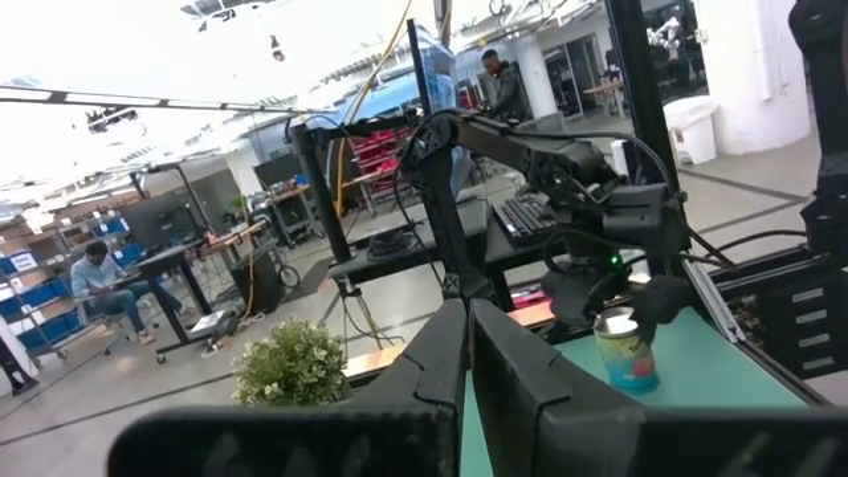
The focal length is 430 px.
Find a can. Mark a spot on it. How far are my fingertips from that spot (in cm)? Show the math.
Where the fingertips would meet: at (467, 317), depth ≈ 11.0 cm
Can: at (626, 350), depth ≈ 56.1 cm
Ahead = object depth − fingertip depth = 56.1 − 11.0 = 45.1 cm
Right of the fingertips ≈ 25.0 cm
Down from the fingertips ≈ 12.3 cm
Straight-line distance = √(ahead² + right² + down²) = √(45.1² + 25.0² + 12.3²) = 53.0 cm
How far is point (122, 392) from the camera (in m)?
3.64
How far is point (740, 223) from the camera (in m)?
2.88
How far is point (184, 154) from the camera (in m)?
4.80
